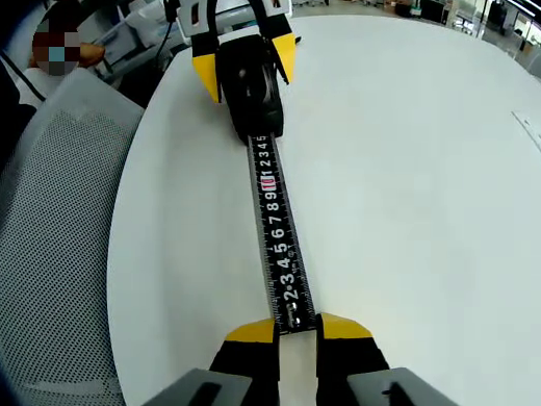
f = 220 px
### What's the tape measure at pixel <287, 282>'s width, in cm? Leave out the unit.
2.2

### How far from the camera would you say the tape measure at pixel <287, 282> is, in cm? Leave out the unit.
11.8

